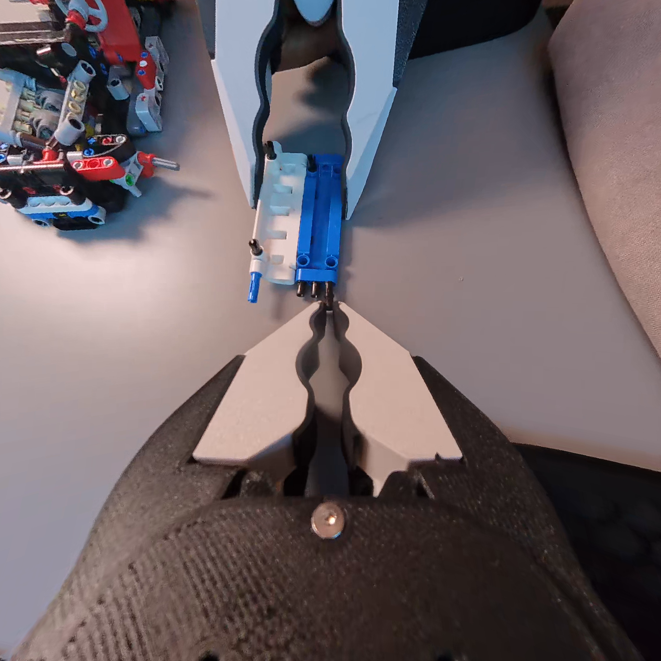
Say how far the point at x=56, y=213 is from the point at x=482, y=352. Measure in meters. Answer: It comes to 0.252 meters.
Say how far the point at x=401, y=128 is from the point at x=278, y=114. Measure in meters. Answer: It comes to 0.087 meters.
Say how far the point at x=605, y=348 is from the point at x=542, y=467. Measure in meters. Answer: It comes to 0.083 meters.
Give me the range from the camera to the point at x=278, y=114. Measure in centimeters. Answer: I'd estimate 19.6 centimeters.
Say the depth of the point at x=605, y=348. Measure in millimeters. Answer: Maybe 152 millimeters.
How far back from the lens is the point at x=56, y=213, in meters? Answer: Roughly 0.158 meters.
